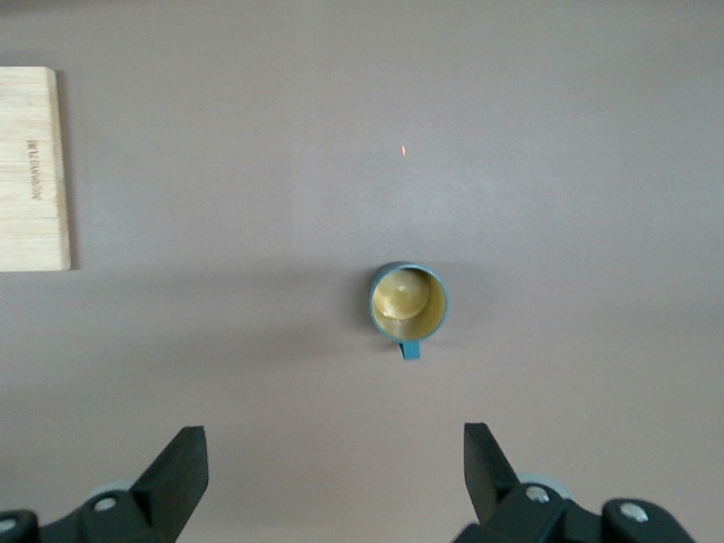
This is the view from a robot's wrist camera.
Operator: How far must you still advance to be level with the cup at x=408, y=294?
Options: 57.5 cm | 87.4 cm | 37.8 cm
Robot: 37.8 cm
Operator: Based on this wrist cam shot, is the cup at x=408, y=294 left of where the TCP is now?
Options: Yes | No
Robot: No
